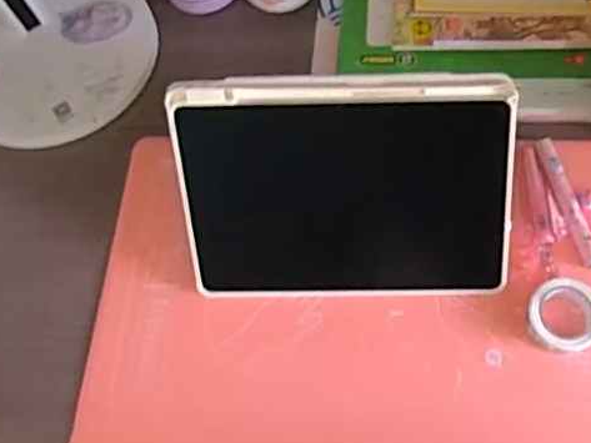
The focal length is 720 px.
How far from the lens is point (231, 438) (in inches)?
23.97

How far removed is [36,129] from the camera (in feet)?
2.35

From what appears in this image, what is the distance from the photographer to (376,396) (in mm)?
607

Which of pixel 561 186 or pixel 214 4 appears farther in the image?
pixel 214 4

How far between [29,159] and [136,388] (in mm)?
242

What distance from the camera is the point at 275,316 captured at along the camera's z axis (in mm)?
635

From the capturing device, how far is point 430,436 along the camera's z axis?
23.35 inches

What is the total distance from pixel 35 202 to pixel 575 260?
495mm

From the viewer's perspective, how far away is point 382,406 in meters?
0.60

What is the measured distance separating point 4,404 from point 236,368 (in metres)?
0.22

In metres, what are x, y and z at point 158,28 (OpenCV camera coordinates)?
(-0.139, -0.200, 0.754)

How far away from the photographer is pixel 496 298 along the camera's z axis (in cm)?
60.4

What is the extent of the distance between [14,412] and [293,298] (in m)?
0.27

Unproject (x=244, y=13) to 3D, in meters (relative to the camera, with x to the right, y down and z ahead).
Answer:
(-0.052, -0.220, 0.758)

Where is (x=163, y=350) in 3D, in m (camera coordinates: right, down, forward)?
(-0.109, 0.108, 0.642)

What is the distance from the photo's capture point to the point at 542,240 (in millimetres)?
613

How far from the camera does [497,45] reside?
651 mm

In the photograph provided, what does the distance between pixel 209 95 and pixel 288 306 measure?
19.8cm

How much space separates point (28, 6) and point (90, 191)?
7.68 inches

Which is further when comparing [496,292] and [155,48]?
[155,48]

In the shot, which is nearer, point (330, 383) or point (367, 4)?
point (330, 383)
